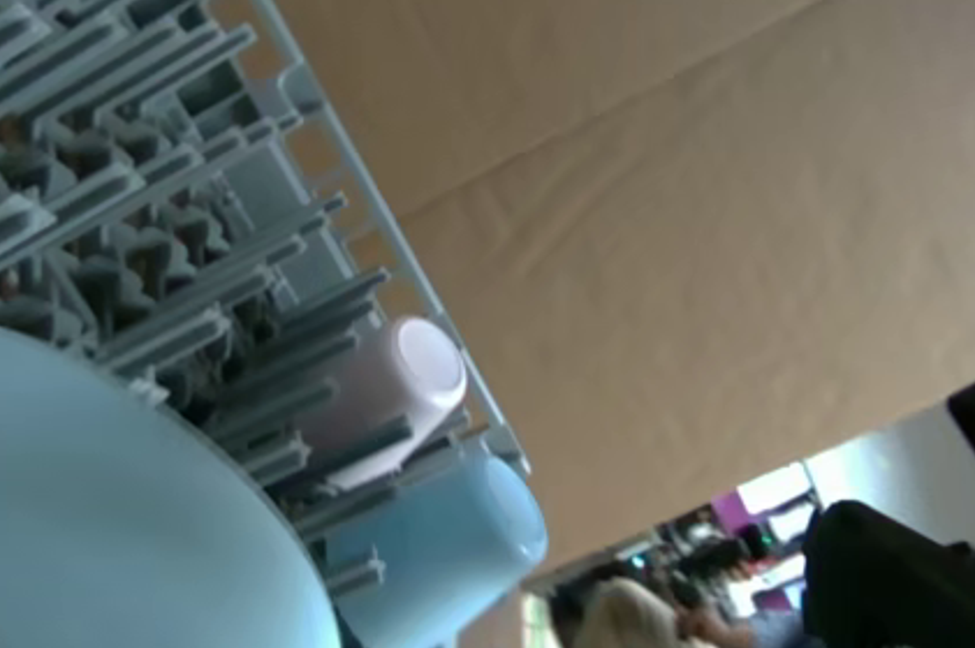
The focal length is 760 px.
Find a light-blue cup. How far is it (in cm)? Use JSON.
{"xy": [459, 538], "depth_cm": 32.5}
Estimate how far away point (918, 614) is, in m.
0.08
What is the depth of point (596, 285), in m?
0.71
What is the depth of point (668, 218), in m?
0.69
